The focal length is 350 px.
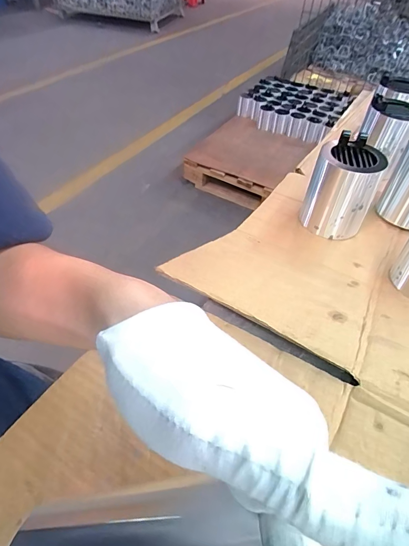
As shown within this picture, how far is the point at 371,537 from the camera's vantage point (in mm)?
82

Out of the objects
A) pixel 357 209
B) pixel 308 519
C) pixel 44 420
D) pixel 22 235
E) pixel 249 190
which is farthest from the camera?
pixel 249 190

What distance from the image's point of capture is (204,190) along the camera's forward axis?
1935mm

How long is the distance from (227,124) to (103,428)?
2.527m

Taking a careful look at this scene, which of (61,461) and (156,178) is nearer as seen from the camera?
(61,461)

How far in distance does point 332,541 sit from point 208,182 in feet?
6.242

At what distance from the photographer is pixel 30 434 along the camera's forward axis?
0.836 ft

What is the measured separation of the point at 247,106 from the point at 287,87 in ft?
1.113

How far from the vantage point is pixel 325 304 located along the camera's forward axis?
365 millimetres

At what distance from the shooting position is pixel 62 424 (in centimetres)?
26.1

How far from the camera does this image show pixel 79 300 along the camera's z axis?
0.182 metres

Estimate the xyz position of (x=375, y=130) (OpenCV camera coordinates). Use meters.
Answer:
(0.295, -0.247, 0.606)

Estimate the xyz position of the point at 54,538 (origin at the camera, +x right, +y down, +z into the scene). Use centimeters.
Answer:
(-6.8, 12.1, 16.0)

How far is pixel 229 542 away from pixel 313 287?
0.294 metres

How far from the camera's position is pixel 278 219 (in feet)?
1.800

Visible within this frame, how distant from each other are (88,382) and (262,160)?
1768mm

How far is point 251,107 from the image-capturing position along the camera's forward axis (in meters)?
2.276

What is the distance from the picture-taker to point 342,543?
0.085m

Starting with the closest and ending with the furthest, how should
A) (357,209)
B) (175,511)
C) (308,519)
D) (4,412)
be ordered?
(308,519)
(175,511)
(4,412)
(357,209)

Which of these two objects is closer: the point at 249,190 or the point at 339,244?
the point at 339,244

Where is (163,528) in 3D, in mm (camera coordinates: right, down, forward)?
(-18, 110, 150)

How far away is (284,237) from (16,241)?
37.0 cm

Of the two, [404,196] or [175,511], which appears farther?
[404,196]
